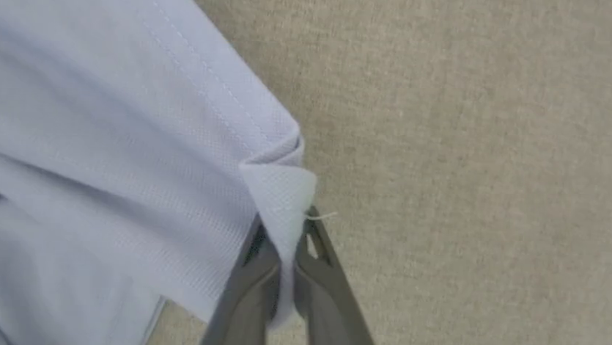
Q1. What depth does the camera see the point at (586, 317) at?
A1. 194 millimeters

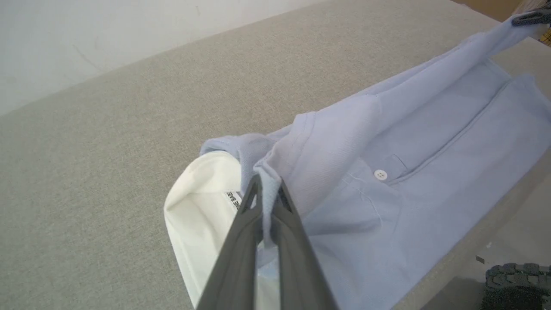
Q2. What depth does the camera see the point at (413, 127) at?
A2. 254 millimeters

